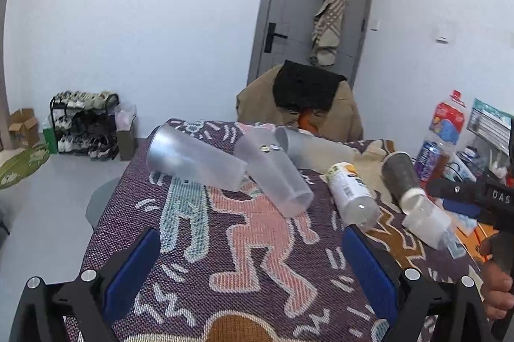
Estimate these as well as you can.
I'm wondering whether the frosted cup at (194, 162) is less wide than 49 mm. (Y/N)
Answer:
N
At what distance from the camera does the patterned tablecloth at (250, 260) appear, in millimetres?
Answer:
265 mm
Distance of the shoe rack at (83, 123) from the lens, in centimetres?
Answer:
146 cm
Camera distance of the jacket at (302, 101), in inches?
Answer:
39 in
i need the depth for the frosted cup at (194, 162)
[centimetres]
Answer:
35 cm
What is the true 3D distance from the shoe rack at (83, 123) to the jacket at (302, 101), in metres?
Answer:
1.64 m
